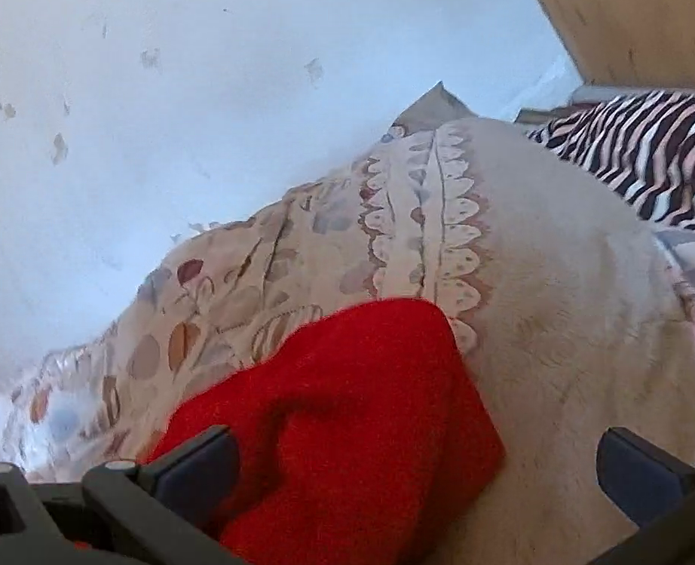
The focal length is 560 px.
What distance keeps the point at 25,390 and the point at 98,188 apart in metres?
0.93

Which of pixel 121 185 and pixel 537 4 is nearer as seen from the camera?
pixel 537 4

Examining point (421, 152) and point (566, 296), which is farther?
point (421, 152)

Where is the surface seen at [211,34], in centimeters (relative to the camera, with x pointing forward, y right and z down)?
(141.5, -39.2, -68.2)

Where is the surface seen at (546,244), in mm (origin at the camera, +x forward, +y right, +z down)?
(382, 141, -28)

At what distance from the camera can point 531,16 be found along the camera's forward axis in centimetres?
132.0

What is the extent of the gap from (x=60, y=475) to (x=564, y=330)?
0.61 m

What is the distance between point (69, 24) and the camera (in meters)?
1.43

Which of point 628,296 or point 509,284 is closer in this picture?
point 628,296

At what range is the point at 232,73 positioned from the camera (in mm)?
1447

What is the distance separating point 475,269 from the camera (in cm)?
40.1

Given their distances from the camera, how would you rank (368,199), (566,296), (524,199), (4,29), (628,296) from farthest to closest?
(4,29)
(368,199)
(524,199)
(566,296)
(628,296)

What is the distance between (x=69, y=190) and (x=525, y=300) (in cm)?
162.9

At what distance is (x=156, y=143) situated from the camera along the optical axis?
5.001 ft

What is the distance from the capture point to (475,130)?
0.70 m

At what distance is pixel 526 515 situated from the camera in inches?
6.84

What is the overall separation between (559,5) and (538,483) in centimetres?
133.0

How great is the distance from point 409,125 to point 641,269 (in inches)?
38.28

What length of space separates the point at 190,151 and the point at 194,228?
22.3 centimetres

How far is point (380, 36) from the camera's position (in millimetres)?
1382

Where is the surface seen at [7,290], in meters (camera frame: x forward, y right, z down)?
(1.723, -1.212, 0.020)

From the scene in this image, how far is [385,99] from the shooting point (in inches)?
56.49

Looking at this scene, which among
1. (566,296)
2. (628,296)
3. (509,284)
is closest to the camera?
(628,296)
